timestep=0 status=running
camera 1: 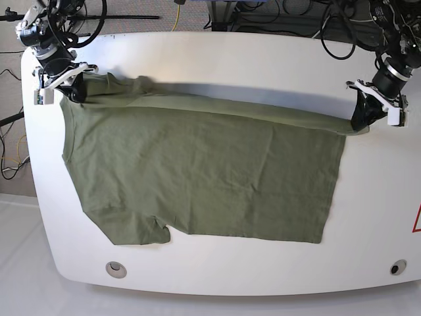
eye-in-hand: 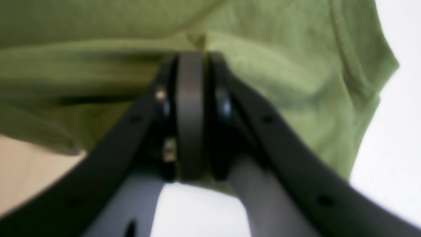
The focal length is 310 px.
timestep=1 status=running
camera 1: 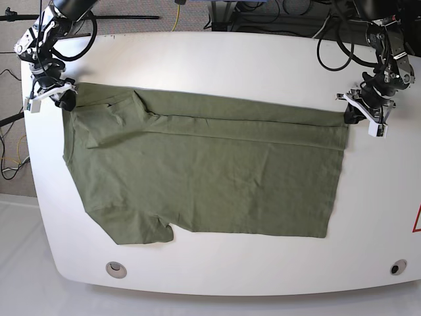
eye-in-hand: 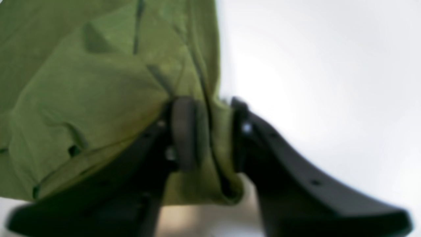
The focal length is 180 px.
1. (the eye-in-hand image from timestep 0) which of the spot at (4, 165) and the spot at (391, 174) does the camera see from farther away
Between the spot at (391, 174) and the spot at (4, 165), the one that lies farther from the camera is the spot at (4, 165).
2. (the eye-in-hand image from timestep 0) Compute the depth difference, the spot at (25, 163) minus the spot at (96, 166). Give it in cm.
Seen from the camera, the spot at (25, 163) lies further off than the spot at (96, 166) by about 14.1 cm.
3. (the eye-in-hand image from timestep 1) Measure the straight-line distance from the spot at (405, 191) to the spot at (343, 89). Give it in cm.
The distance separating the spot at (405, 191) and the spot at (343, 89) is roughly 5.7 cm.
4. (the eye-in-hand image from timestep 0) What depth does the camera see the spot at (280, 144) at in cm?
In camera coordinates, the spot at (280, 144) has a depth of 7.4 cm.
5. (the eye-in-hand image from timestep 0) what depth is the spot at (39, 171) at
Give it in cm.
The range from the camera to the spot at (39, 171) is 20.7 cm.
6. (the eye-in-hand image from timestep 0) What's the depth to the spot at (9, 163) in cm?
The camera sees the spot at (9, 163) at a depth of 21.0 cm.
